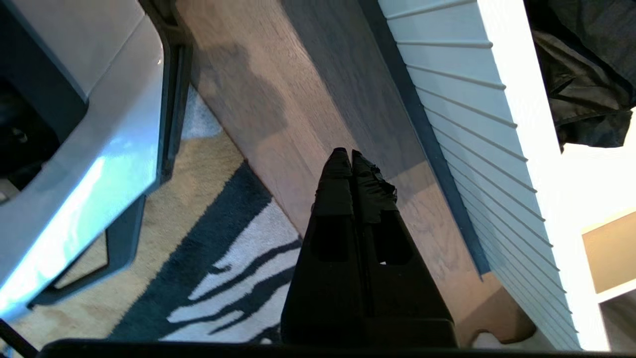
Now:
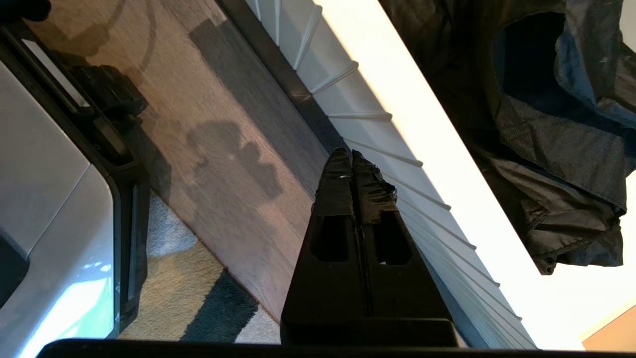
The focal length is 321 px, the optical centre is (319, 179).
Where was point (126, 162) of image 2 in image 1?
[173, 25]
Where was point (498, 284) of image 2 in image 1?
[515, 128]
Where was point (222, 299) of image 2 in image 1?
[240, 187]
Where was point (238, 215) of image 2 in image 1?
[262, 110]
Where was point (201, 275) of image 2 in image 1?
[223, 162]
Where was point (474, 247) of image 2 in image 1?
[503, 91]
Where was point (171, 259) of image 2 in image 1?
[197, 144]
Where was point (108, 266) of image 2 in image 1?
[156, 119]
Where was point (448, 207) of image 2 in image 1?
[490, 47]
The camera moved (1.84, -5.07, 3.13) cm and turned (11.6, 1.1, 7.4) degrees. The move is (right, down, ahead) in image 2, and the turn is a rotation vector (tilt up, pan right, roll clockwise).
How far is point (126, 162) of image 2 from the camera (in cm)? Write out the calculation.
In image 1: (173, 25)
Lens distortion: small
Without the rotation = (173, 25) rotated by (-11.6, -1.1, -7.4) degrees = (162, 116)
Shift in y = 116 - 162 = -46 px
Pixels from centre = 116 - 179 = -63 px
Depth = (focal length * move down - pixels from centre * move ahead) / shift = (321 * (-5.07) - (-63) * 3.13) / (-46) = (-1627.47 - (-197.19)) / (-46) = -1430.28 / (-46) = 31.1 cm
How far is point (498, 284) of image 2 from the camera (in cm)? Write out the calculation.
In image 1: (515, 128)
Lens distortion: small
Without the rotation = (515, 128) rotated by (-11.6, -1.1, -7.4) degrees = (499, 170)
Shift in y = 170 - 284 = -114 px
Pixels from centre = 170 - 179 = -9 px
Depth = (focal length * move down - pixels from centre * move ahead) / shift = (321 * (-5.07) - (-9) * 3.13) / (-114) = (-1627.47 - (-28.17)) / (-114) = -1599.3 / (-114) = 14.0 cm
